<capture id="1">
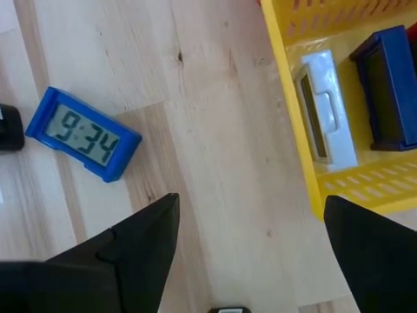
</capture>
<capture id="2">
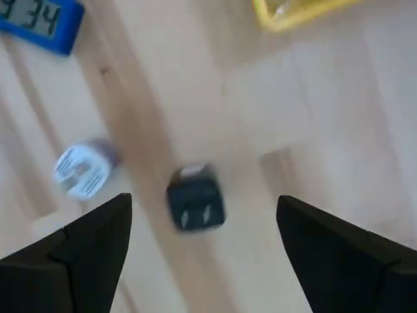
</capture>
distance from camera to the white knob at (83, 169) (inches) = 6.6
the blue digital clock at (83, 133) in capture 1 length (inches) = 2.5
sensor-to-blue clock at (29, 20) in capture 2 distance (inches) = 6.9
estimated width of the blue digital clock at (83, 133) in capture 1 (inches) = 1.3
